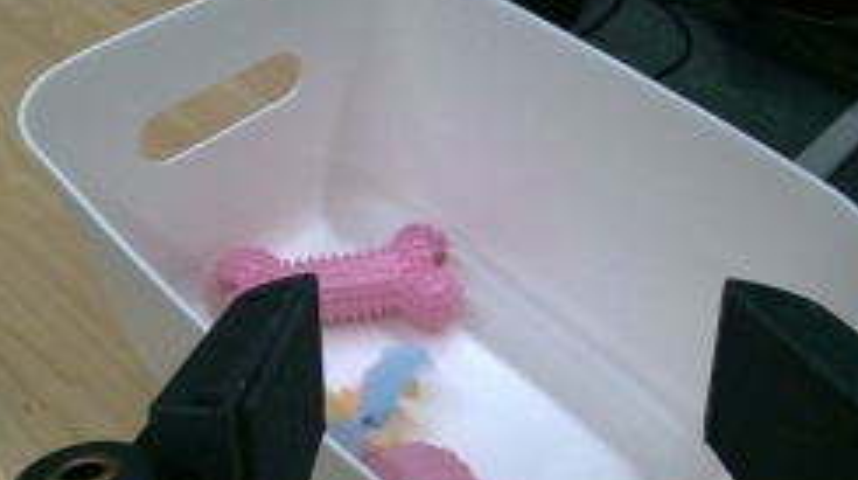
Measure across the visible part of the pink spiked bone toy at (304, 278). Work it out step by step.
Actual size ≈ 11.4 cm
Edges: (215, 278), (453, 278)
Apparent size = 453 - 215 = 238 px
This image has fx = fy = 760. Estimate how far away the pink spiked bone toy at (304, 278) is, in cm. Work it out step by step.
Distance = focal length · actual size / apparent size = 760 · 11.4 / 238 = 36.4 cm
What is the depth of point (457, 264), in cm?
40.4
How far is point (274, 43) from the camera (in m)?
0.328
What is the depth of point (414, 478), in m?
0.288
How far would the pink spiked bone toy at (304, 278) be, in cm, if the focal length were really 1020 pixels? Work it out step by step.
Distance = focal length · actual size / apparent size = 1020 · 11.4 / 238 = 48.9 cm
